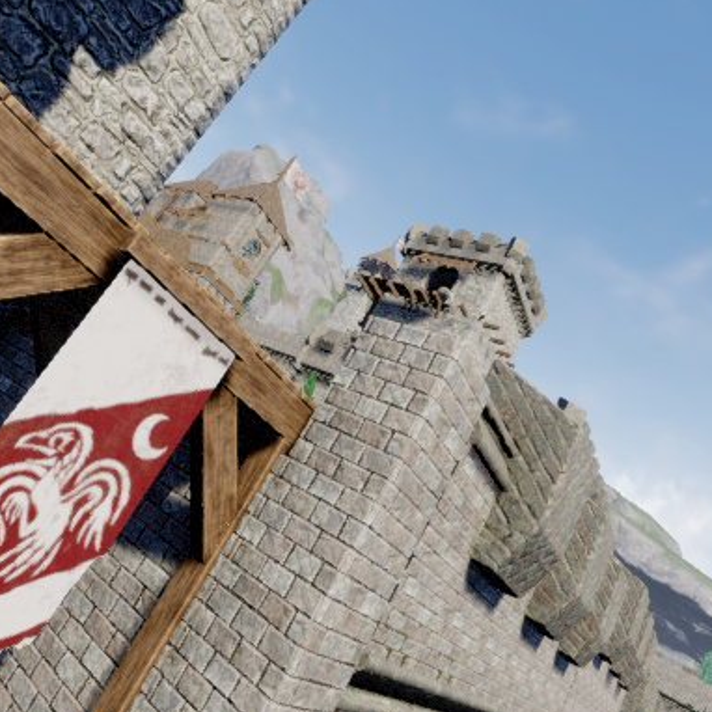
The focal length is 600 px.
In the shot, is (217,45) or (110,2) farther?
(217,45)

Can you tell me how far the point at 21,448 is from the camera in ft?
10.1

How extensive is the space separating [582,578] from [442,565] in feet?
12.4

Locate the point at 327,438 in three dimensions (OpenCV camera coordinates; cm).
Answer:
(-26, 69, 506)

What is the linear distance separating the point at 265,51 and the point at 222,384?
8725 millimetres

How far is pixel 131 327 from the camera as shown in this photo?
341 centimetres

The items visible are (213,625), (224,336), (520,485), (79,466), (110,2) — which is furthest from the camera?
(110,2)

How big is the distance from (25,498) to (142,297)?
127 centimetres

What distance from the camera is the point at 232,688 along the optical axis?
431 centimetres

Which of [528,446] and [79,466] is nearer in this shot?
[79,466]

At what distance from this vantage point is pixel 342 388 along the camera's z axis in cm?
527

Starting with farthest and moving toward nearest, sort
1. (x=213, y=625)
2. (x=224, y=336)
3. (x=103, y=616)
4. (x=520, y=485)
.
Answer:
(x=520, y=485), (x=103, y=616), (x=213, y=625), (x=224, y=336)

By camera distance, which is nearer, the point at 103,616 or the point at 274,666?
the point at 274,666

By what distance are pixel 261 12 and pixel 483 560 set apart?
9.62 meters

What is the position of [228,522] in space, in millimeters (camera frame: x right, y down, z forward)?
(-1063, 1355, 4900)

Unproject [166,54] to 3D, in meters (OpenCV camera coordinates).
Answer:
(-3.04, -4.82, 9.04)

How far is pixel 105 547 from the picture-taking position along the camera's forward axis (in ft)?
12.0

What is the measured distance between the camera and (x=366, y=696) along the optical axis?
556cm

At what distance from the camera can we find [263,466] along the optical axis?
5088 mm

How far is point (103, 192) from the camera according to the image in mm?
3172

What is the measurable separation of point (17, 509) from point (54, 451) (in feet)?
1.14

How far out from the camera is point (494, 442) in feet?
21.0

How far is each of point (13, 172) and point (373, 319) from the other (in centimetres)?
334
